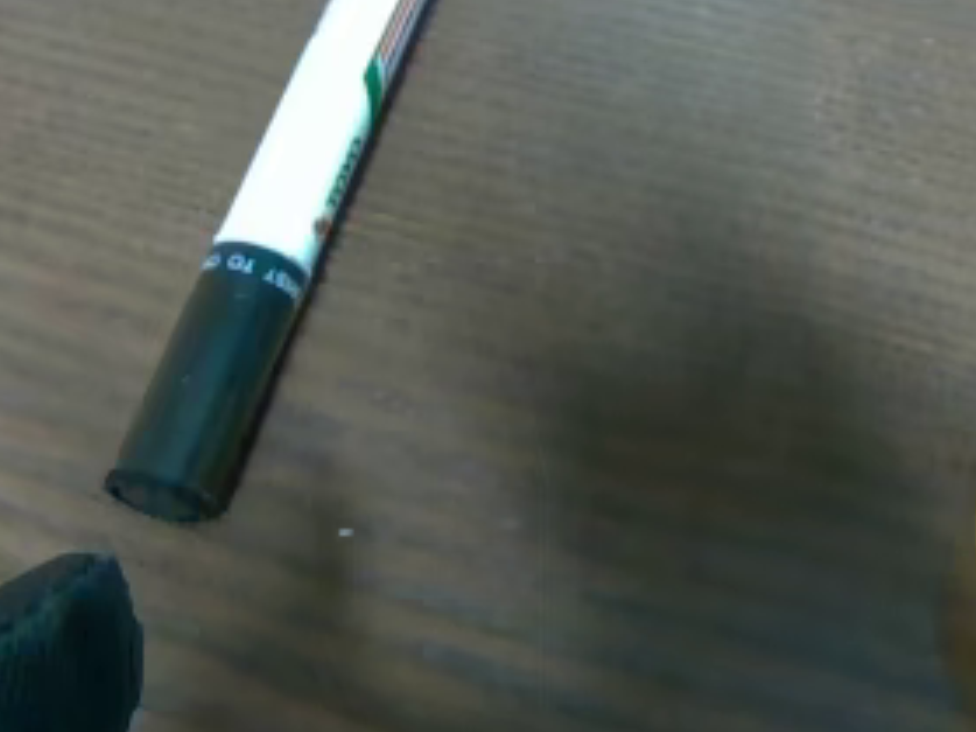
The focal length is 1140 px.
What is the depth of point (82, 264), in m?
0.181
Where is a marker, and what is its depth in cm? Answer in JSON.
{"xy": [176, 471], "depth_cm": 15.5}
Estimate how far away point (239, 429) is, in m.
0.163
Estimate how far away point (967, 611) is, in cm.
16.5
